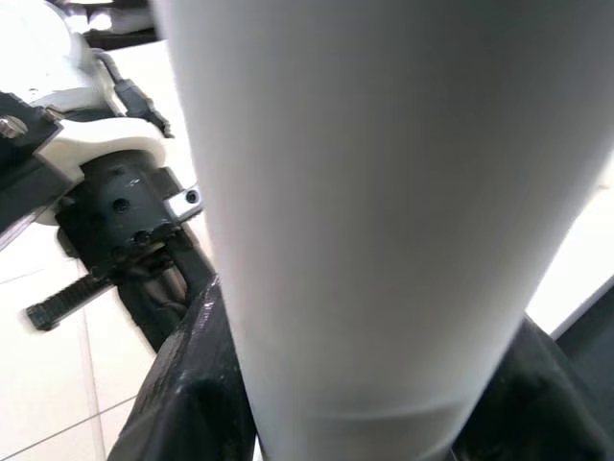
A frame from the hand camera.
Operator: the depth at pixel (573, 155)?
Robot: Close to 5cm.
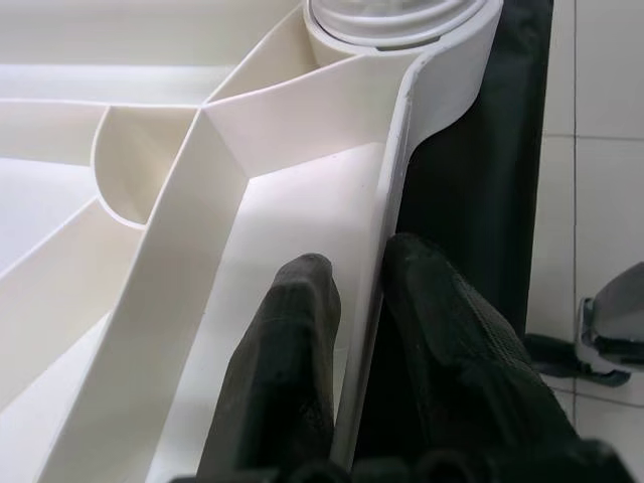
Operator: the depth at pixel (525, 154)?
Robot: Close to 15cm.
